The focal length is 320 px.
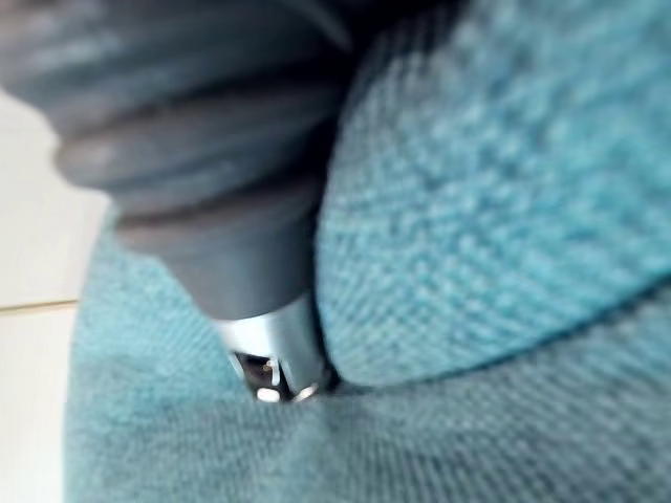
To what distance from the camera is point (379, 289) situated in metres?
0.072

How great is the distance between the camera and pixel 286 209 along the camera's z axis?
6.4 centimetres

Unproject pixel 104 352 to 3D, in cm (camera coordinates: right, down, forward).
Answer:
(-7.5, 3.0, 10.6)

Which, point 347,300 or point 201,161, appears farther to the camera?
point 347,300

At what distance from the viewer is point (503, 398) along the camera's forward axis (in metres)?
0.064

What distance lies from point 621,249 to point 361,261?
0.147 ft

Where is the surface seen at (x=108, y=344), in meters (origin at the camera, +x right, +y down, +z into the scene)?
(-0.073, 0.027, 0.105)

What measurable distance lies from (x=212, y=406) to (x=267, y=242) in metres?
0.056

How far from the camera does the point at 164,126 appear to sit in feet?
0.171

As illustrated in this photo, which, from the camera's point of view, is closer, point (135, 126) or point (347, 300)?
point (135, 126)

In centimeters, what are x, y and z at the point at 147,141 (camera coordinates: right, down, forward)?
(-3.0, -2.0, 5.2)

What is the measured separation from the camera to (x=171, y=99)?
2.03 inches

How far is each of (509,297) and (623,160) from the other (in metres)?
0.028

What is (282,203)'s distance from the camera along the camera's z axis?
0.063m

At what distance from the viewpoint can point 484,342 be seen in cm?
6.6

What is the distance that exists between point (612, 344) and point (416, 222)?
0.040 metres

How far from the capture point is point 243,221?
2.48 inches

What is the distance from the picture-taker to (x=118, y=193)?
0.190 feet

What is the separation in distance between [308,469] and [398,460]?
0.023 meters

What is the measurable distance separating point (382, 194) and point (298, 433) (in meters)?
0.065
